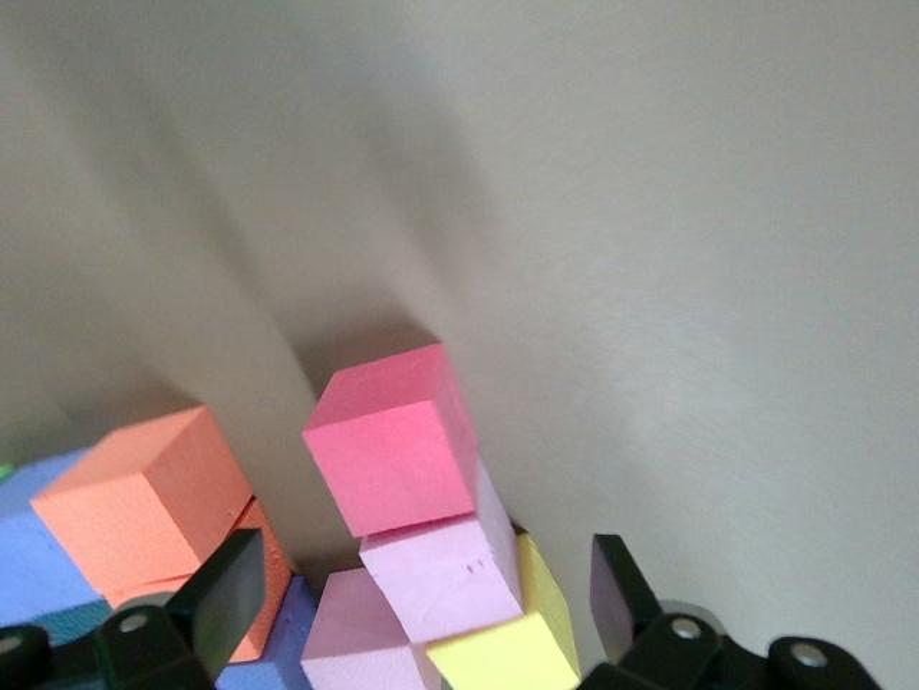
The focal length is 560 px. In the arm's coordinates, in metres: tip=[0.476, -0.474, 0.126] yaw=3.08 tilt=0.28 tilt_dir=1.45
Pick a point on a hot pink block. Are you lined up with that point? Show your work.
Hot pink block: at (391, 439)
Where the gripper would land: (440, 446)
Error right in the image ≈ -0.019 m
Error up in the image ≈ 0.004 m
Image right, in the arm's axes = (cos(yaw), sin(yaw)) = (cos(3.08), sin(3.08)) = (-0.998, 0.062)
Image up, in the arm's axes = (-sin(yaw), cos(yaw)) = (-0.062, -0.998)
Move = error right × image right + error up × image up = -0.019 × (-0.998, 0.062) + 0.004 × (-0.062, -0.998) = (0.019, -0.005) m
New position = tip + move = (0.476, -0.474) + (0.019, -0.005) = (0.495, -0.479) m
Distance to move = √(0.019² + (-0.005)²) = 0.01965 m
Lined up (within 0.02 m)? 0.01965 < 0.02, so yes
